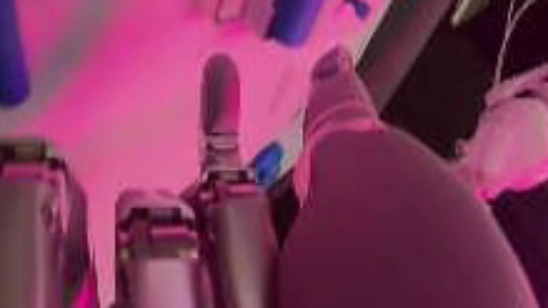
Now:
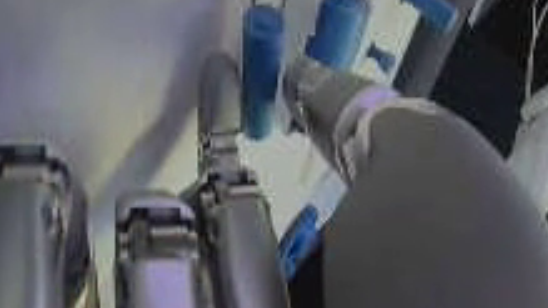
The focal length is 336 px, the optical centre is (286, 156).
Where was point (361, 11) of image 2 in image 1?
out of view
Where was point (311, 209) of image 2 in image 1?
[277, 145]
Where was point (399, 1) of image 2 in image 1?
out of view
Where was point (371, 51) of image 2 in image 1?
out of view
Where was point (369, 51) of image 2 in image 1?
out of view
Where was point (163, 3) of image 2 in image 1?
out of view
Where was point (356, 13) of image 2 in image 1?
out of view
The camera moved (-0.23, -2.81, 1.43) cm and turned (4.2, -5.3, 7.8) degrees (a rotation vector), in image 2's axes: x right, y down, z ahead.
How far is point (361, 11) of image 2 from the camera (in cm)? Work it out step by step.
In image 1: out of view, so can't triangulate
Depth ≈ 14.5 cm
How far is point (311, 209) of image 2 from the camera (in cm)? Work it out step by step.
In image 1: (277, 145)
Lens distortion: too large to triangulate
Depth ≈ 35.4 cm
